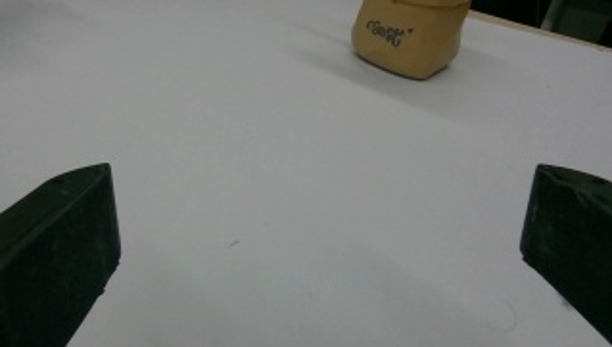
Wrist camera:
<question>In this photo, does point column 183, row 221 lie less than 10 cm from the point the shot was taken from?</question>
<answer>No</answer>
<question>Quick one: depth of point column 221, row 188 in centimetres?</question>
<answer>22 cm</answer>
<question>What's the distance from my viewpoint to point column 150, row 125 in centimetres?</question>
<answer>26 cm</answer>
<question>What's the depth to point column 158, row 250 in centimetres?</question>
<answer>19 cm</answer>
<question>Need to know the nearer one: point column 382, row 163 or point column 221, row 267.</question>
<answer>Point column 221, row 267</answer>
